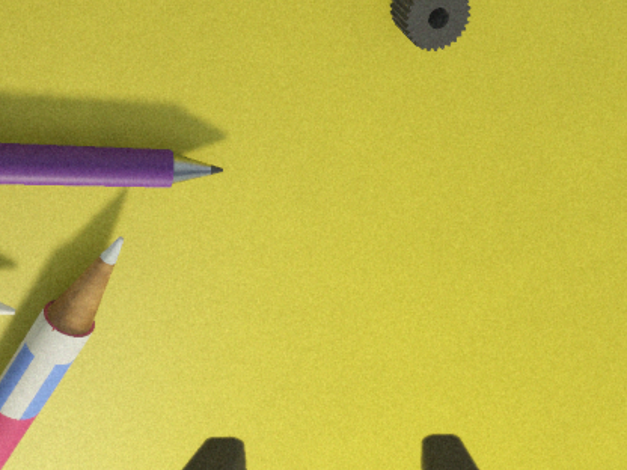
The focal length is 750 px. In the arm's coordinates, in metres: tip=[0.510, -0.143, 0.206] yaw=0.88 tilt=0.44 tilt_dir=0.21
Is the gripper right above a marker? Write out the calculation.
Marker: at (48, 164)
Spot straight below the gripper: (211, 117)
Error right in the picture ≈ -0.047 m
Error up in the picture ≈ 0.001 m
Picture right, in the arm's axes = (cos(yaw), sin(yaw)) = (cos(0.88), sin(0.88)) = (0.637, 0.771)
Picture up, in the arm's axes = (-sin(yaw), cos(yaw)) = (-0.771, 0.637)
Move = error right × picture right + error up × picture up = -0.047 × (0.637, 0.771) + 0.001 × (-0.771, 0.637) = (-0.031, -0.036) m
New position = tip + move = (0.510, -0.143) + (-0.031, -0.036) = (0.479, -0.179) m
Length of the move = √((-0.031)² + (-0.036)²) = 0.048 m
Lined up (within 0.02 m)? 0.048 ≥ 0.02, so no
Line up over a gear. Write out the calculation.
Gear: at (421, 2)
Spot straight below the gripper: (211, 117)
Error right in the picture ≈ 0.065 m
Error up in the picture ≈ 0.033 m
Picture right, in the arm's axes = (cos(yaw), sin(yaw)) = (cos(0.88), sin(0.88)) = (0.637, 0.771)
Picture up, in the arm's axes = (-sin(yaw), cos(yaw)) = (-0.771, 0.637)
Move = error right × picture right + error up × picture up = 0.065 × (0.637, 0.771) + 0.033 × (-0.771, 0.637) = (0.016, 0.071) m
New position = tip + move = (0.510, -0.143) + (0.016, 0.071) = (0.526, -0.072) m
Length of the move = √(0.016² + 0.071²) = 0.073 m
Lined up before moving (within 0.02 m)? 0.073 ≥ 0.02, so no
